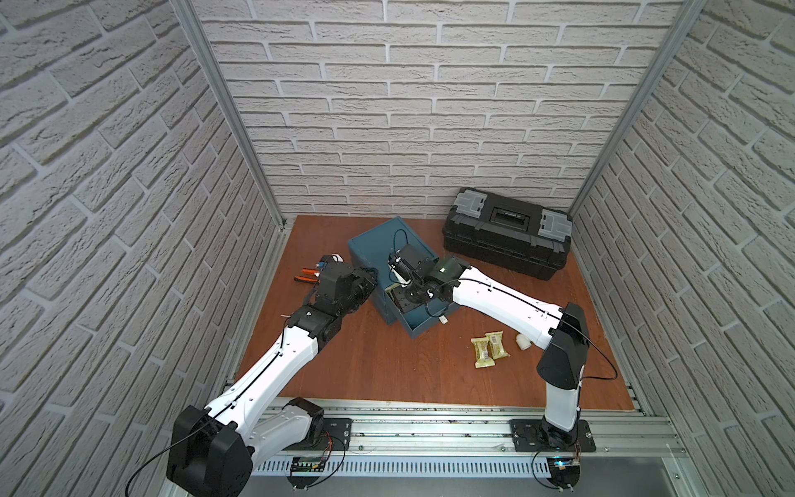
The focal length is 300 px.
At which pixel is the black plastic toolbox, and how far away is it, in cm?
(511, 233), 97.0 cm
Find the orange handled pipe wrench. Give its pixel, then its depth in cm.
(314, 273), 58.9 cm
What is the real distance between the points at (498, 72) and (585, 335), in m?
0.72
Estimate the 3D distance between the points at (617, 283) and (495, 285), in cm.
67.2
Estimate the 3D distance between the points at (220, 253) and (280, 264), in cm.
24.3
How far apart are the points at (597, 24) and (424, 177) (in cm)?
62.2
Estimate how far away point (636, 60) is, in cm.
80.9
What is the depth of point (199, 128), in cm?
78.5
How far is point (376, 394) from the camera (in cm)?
82.1
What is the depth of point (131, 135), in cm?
57.9
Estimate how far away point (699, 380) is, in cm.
69.3
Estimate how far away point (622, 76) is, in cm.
84.2
